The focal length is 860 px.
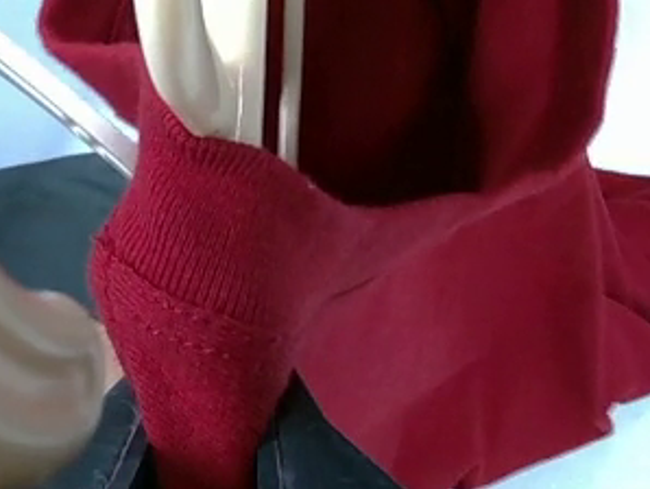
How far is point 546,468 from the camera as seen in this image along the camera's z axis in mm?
510

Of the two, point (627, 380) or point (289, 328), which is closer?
point (289, 328)

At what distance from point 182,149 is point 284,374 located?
0.097ft

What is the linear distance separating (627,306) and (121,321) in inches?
17.27

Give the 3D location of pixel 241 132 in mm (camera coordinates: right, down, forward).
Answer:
(-11, -14, 107)

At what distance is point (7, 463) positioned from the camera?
0.269 ft

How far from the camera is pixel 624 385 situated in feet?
1.576

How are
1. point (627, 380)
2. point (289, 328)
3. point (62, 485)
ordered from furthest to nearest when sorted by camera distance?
point (627, 380), point (289, 328), point (62, 485)

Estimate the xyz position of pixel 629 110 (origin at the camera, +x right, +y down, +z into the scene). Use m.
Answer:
(0.191, -0.084, 0.561)

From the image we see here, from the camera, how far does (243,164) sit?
10.0 cm

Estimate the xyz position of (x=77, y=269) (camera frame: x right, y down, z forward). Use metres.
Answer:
(-0.182, 0.019, 0.612)

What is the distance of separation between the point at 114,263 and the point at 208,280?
12 mm

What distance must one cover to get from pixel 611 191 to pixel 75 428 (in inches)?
19.47

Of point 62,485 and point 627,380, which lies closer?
point 62,485

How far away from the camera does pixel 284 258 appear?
0.103 metres

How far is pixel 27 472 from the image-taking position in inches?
3.37

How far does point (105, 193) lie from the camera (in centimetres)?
61.5

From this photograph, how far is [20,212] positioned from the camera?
0.634 metres

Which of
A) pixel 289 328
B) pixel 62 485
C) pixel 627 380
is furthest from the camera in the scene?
pixel 627 380

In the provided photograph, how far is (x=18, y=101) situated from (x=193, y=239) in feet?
2.063

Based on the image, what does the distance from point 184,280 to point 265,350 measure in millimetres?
13

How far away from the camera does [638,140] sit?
1.820ft
